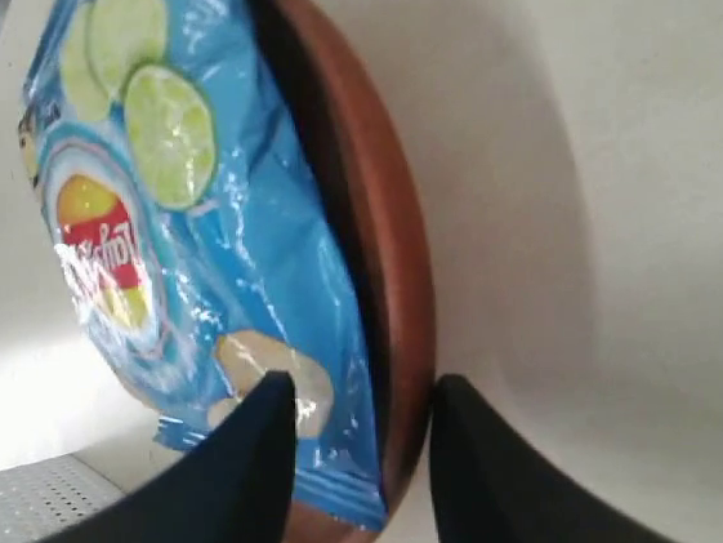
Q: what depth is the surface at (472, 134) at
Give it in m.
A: 0.129 metres.
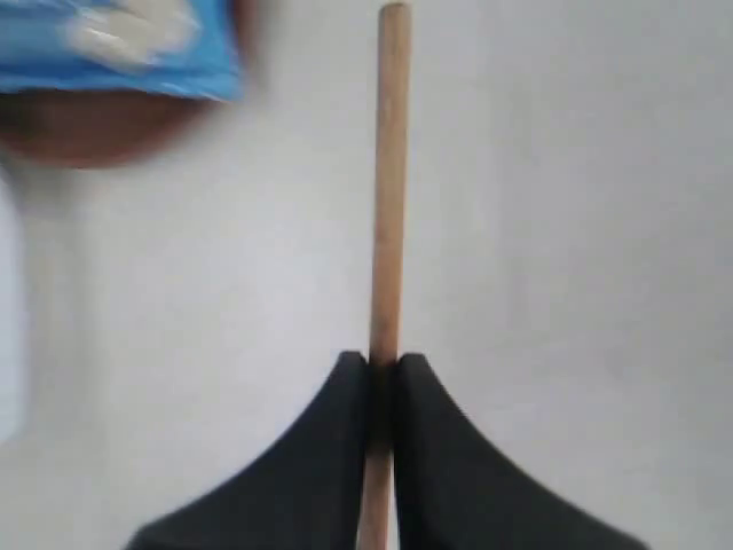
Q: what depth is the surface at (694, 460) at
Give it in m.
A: 0.216 metres.
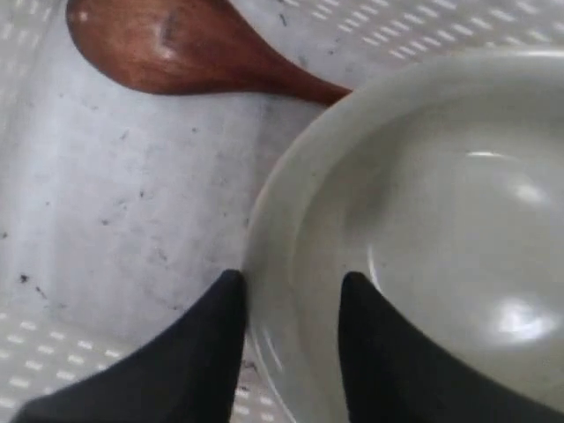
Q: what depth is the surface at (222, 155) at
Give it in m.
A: 0.150 metres.
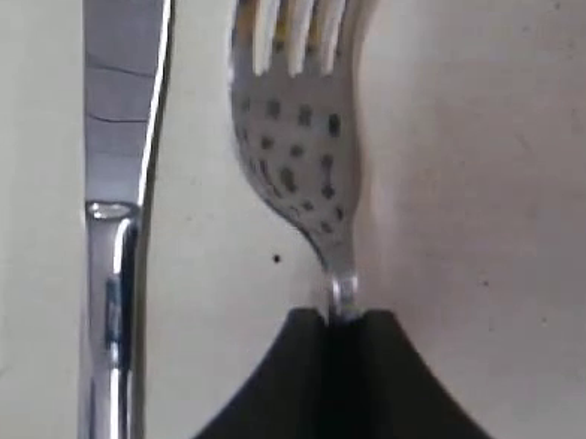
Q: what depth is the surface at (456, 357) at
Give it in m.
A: 0.136 metres.
